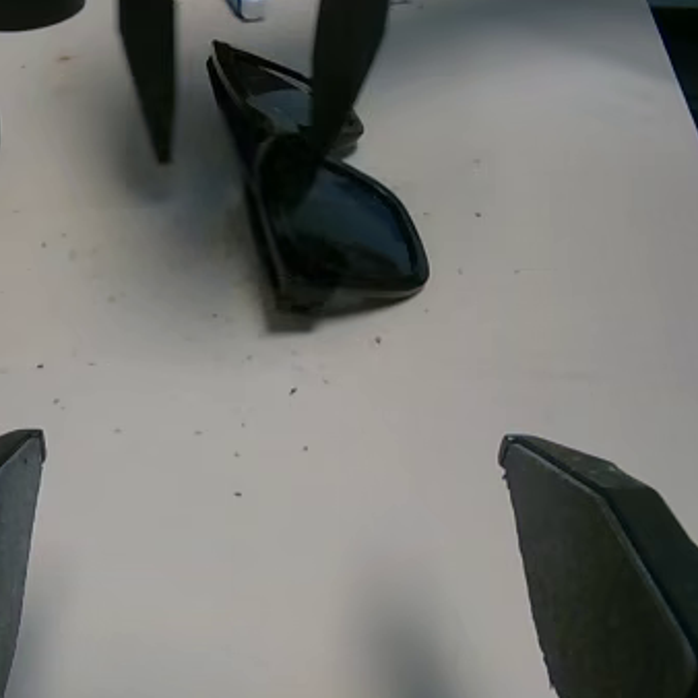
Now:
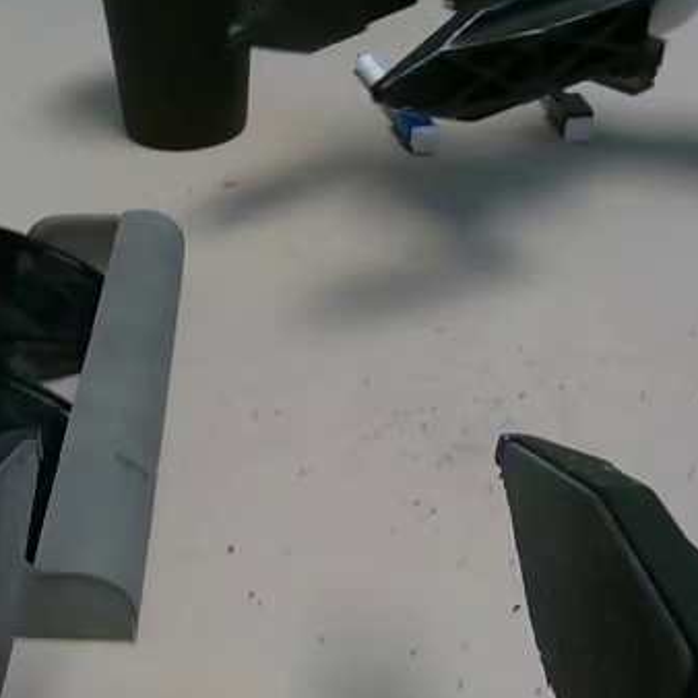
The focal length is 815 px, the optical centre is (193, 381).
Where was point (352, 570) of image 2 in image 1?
[125, 380]
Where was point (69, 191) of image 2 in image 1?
out of view
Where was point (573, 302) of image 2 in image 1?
[371, 143]
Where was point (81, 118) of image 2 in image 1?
out of view
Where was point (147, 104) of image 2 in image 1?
out of view
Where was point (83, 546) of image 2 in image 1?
out of view
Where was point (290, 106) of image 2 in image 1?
out of view
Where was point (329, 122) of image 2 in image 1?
out of view
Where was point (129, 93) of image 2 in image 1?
out of view
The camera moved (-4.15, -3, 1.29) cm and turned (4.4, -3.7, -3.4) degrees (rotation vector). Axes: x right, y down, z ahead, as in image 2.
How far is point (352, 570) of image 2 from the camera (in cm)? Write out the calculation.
In image 1: (125, 380)
Lens distortion: small
With the camera's turn undone = (125, 380) rotated by (-4.4, 3.7, 3.4) degrees = (176, 440)
Parallax in x = 176 - 352 = -176 px
Pixels from centre = 176 - 193 = -17 px
Depth = (focal length · move right - pixels from centre · move ahead) / parallax = (815 · (-4.15) - (-17) · 1.29) / (-176) = (-3382.25 - (-21.93)) / (-176) = -3360.32 / (-176) = 19.1 cm
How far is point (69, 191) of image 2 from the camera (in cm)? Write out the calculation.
In image 1: out of view, so can't triangulate
Depth ≈ 34.9 cm
